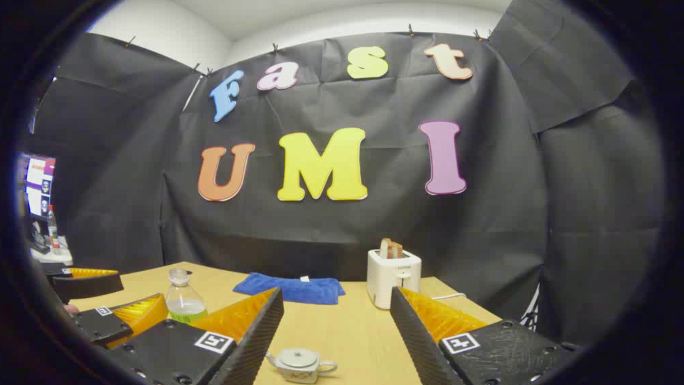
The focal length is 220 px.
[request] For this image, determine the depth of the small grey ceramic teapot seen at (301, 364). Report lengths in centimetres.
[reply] 21.8 centimetres.
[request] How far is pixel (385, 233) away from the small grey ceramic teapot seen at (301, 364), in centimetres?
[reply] 60.8 centimetres.
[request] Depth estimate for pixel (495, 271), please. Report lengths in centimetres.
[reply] 65.8 centimetres.
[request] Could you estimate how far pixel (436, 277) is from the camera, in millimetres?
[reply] 755 millimetres.
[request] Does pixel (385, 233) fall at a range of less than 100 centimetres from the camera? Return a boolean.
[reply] True
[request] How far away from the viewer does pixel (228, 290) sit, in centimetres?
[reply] 60.7 centimetres.
